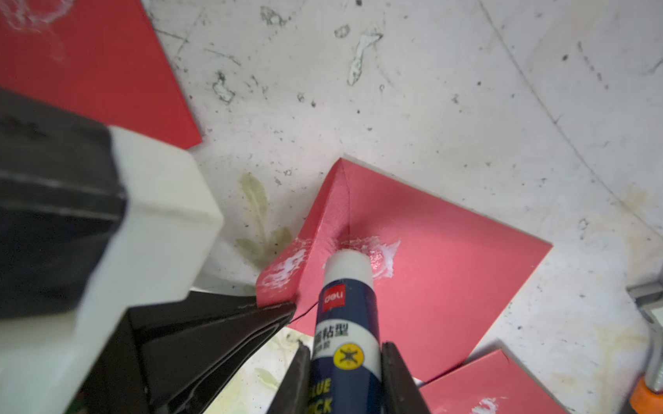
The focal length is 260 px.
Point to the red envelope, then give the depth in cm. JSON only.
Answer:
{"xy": [438, 264], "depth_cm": 13.8}

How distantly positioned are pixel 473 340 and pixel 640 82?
0.134 m

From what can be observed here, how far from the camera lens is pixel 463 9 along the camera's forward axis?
100 mm

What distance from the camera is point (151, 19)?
12.4cm

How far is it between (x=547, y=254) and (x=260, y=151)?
0.152m

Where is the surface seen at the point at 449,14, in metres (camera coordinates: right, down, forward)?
(0.046, -0.070, 0.101)

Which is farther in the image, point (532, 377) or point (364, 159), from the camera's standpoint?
point (532, 377)

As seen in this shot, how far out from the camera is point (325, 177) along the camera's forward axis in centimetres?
13.4

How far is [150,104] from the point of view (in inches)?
5.40

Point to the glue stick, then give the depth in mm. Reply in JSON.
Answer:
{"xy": [346, 305], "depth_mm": 97}

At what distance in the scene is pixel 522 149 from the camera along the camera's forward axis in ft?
0.368

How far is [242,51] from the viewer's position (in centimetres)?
12.1

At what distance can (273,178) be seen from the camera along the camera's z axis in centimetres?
14.0

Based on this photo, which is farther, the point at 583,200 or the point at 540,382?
the point at 540,382

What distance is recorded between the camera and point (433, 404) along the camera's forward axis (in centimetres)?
17.3

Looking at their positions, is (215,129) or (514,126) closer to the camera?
(514,126)

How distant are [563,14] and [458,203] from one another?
0.076 m

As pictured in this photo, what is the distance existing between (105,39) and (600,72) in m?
0.216

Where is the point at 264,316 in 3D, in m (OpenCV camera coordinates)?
(-0.035, 0.053, 0.137)
